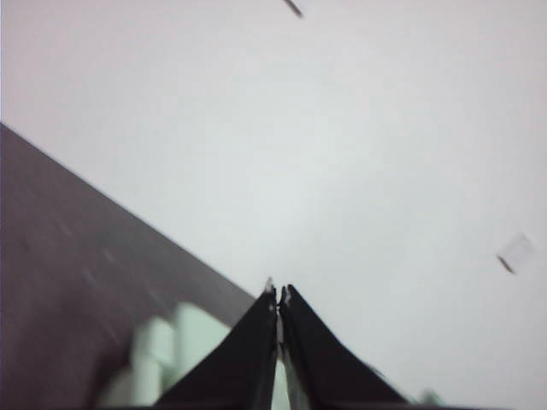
(1) checking depth order, the point at 443,158 or the point at 413,307 nearer the camera?
Solution: Pretty sure it's the point at 443,158.
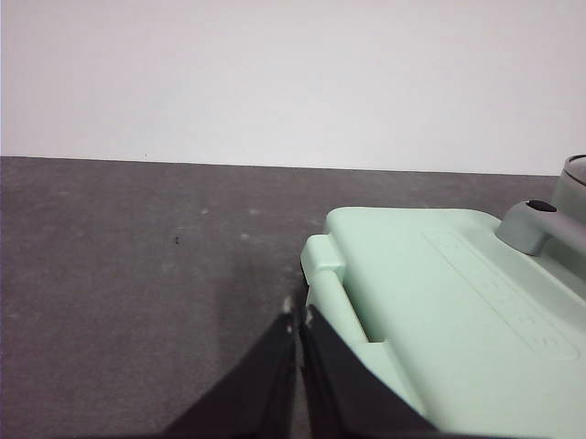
(2) checking depth order, the point at 192,98 or the point at 482,401 nearer the camera?
Solution: Pretty sure it's the point at 482,401.
